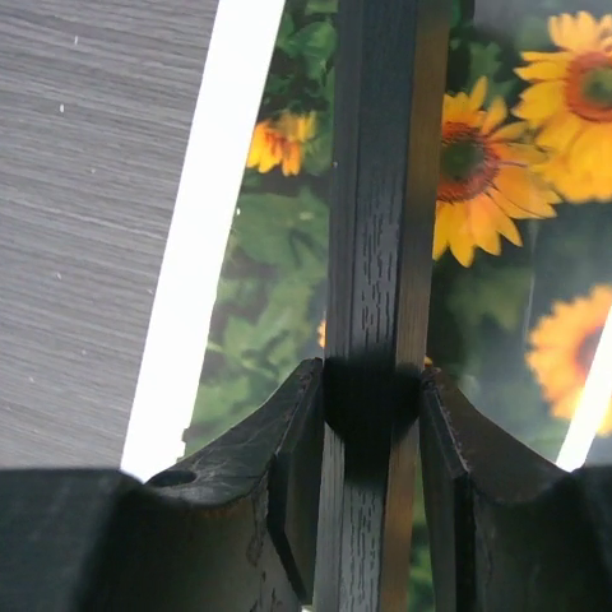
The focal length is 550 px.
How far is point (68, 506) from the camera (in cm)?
3.3
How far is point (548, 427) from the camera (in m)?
0.210
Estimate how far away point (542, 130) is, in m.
0.190
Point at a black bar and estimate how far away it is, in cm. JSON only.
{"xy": [393, 32], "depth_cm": 10.9}
